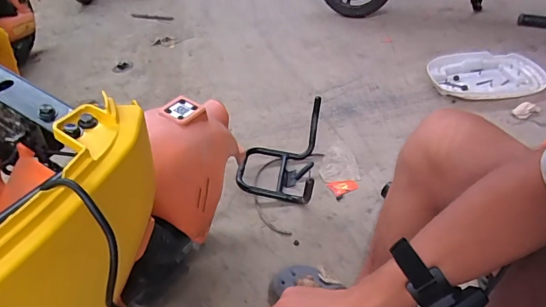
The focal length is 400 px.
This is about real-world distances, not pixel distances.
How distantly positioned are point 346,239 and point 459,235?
0.55 m

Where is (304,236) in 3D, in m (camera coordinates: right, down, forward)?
(0.073, 0.191, 0.918)

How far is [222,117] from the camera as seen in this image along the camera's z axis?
763 millimetres

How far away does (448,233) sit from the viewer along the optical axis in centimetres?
36.6

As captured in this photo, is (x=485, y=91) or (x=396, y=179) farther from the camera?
(x=485, y=91)

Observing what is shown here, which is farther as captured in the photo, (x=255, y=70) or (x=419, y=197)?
(x=255, y=70)

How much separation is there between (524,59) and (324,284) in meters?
1.18

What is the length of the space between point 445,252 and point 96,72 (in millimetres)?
1713

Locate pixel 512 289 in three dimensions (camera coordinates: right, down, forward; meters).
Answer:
(0.243, 0.139, 0.395)

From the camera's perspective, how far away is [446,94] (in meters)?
1.32

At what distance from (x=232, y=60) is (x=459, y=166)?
4.375 feet

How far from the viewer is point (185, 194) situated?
62.4 centimetres

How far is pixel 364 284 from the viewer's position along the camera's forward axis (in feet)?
1.27

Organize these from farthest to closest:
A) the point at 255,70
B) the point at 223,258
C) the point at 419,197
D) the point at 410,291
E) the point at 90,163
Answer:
the point at 255,70 → the point at 223,258 → the point at 419,197 → the point at 410,291 → the point at 90,163

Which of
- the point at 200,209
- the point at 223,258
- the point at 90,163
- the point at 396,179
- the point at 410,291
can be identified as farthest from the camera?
the point at 223,258

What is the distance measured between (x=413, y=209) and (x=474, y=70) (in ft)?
3.60

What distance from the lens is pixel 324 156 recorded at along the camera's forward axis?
113.0 centimetres

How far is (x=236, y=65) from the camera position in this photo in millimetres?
1618

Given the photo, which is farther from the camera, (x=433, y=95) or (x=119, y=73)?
(x=119, y=73)

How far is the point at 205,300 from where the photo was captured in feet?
2.70

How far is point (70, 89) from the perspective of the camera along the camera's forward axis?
1.76 metres

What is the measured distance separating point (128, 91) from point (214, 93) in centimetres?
35.3

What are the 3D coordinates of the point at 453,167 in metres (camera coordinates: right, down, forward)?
(0.204, 0.016, 0.444)
